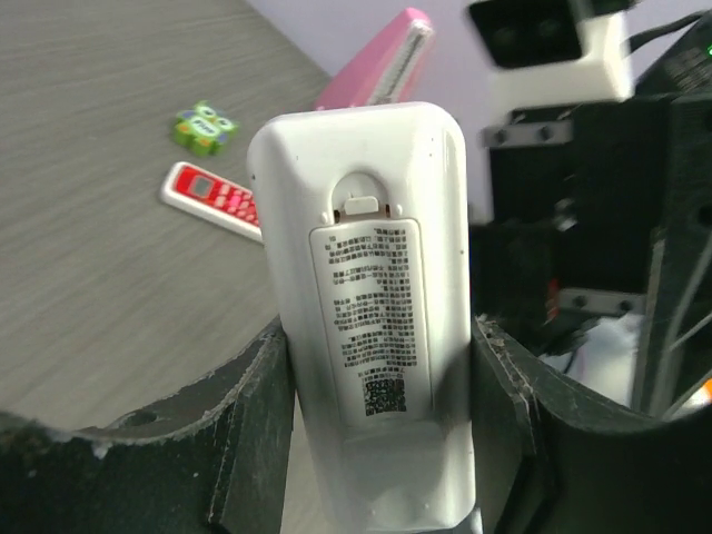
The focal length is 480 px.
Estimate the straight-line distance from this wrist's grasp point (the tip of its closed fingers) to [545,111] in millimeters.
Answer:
118

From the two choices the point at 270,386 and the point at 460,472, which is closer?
the point at 270,386

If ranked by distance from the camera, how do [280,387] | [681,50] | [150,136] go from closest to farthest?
[280,387]
[681,50]
[150,136]

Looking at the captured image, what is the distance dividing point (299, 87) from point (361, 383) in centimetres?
68.7

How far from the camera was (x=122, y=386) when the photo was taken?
0.369 metres

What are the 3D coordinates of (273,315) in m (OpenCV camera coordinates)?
(-0.078, 0.046, 0.471)

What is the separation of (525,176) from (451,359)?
0.116 meters

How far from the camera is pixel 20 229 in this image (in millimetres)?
402

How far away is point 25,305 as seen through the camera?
0.370 metres

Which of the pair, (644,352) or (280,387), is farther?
(644,352)

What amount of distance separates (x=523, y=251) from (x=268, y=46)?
2.215ft

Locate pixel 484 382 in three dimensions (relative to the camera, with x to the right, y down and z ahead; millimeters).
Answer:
(31, 28, 114)

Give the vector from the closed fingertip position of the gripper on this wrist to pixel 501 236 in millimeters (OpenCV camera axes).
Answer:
(56, -33, 68)

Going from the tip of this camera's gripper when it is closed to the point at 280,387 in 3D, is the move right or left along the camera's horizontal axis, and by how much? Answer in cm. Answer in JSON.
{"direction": "left", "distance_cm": 2.9}

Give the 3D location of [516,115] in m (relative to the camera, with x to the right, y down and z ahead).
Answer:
(0.070, -0.066, 0.203)

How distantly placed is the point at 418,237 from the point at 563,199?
0.388 feet

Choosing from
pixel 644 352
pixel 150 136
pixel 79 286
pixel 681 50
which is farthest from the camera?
pixel 150 136

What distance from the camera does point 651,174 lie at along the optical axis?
17.5cm

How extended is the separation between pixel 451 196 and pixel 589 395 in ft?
0.171

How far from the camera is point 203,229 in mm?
490

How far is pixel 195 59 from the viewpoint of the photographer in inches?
25.43

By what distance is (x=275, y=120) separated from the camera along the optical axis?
0.354 ft

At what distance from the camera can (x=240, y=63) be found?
2.272 ft

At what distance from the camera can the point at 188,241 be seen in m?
0.473

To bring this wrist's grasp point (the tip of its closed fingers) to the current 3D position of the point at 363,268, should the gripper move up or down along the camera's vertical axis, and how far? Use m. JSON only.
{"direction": "up", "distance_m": 0.018}

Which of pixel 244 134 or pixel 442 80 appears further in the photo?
pixel 442 80

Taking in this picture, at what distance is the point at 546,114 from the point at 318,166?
13.1 centimetres
